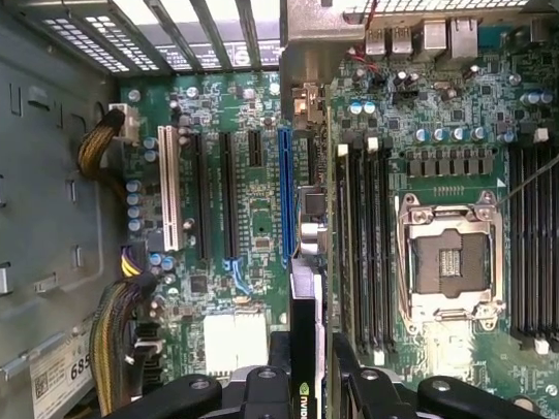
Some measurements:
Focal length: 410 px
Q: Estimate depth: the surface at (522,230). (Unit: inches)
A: 11 in
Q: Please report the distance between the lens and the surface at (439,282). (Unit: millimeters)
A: 291 mm
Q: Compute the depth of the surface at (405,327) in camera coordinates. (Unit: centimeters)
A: 29 cm
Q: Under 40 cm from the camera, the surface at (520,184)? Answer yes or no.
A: yes
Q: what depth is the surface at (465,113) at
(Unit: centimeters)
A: 29 cm
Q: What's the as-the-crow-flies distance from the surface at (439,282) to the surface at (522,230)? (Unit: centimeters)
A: 7 cm
